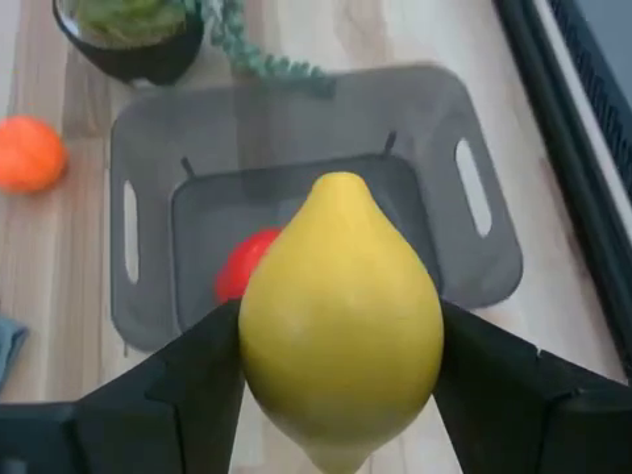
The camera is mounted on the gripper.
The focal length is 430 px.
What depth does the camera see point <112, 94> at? 32.5 centimetres
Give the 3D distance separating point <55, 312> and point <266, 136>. 18.9 centimetres
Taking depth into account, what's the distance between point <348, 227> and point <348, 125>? 21.2 centimetres
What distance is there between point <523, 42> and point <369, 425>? 35.7 centimetres
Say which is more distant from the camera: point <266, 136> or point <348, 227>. point <266, 136>
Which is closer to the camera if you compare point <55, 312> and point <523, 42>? point <55, 312>
